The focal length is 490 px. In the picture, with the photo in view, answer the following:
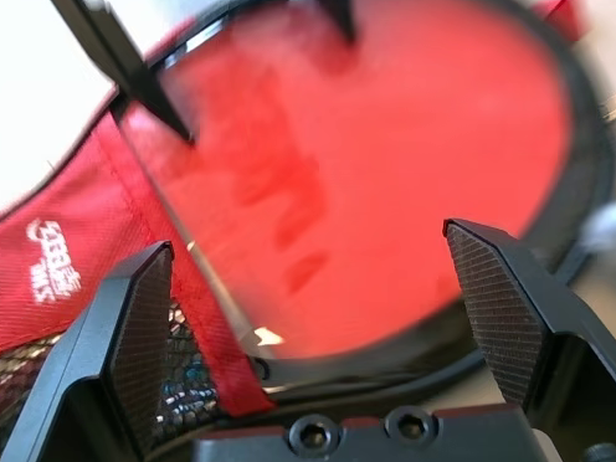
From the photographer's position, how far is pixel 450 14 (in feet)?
0.710

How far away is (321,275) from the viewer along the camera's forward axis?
18.6 cm

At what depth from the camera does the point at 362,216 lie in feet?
0.632

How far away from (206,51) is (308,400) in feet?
0.524

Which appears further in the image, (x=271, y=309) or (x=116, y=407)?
(x=271, y=309)

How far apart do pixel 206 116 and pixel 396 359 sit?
130 mm

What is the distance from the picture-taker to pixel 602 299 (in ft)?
0.555

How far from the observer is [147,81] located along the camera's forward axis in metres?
0.197

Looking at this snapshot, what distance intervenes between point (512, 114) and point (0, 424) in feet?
0.729

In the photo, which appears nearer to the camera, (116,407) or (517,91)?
(116,407)

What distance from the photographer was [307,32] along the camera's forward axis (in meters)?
0.222

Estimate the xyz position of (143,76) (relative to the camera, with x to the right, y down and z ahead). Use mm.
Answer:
(-67, -63, 196)

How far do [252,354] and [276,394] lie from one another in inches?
0.68

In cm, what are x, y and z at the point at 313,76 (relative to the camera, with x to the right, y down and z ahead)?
(0.3, -6.9, 21.6)

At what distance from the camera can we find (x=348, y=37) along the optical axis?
217 mm

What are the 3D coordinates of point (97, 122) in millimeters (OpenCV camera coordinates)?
(-93, -48, 213)

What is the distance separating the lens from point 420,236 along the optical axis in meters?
0.187

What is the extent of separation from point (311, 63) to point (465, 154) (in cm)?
8.0

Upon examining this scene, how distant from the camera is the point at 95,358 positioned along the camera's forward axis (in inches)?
3.12

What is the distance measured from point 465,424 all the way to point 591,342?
0.098 ft
